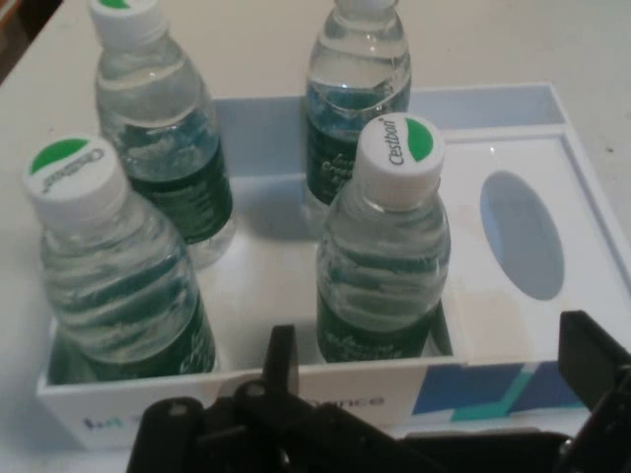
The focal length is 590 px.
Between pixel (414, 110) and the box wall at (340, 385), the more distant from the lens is pixel (414, 110).
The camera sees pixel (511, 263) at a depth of 32.0 cm.
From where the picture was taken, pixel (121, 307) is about 24.1 cm away.
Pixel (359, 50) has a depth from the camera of 30.9 cm.
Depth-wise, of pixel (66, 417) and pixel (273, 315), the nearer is pixel (66, 417).
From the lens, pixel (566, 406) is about 33.7 cm away.
